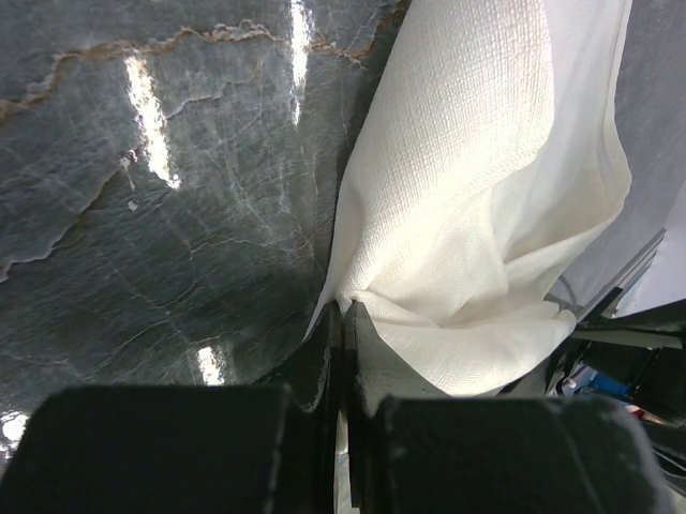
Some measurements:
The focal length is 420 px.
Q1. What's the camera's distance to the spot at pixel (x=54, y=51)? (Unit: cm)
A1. 7 cm

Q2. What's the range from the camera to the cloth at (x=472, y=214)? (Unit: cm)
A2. 18 cm

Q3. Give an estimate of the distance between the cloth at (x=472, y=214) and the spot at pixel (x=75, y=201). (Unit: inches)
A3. 6 in

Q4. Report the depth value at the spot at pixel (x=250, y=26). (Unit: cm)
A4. 9 cm

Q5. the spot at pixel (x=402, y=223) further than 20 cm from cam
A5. Nope

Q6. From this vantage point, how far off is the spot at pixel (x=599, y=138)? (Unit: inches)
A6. 11 in

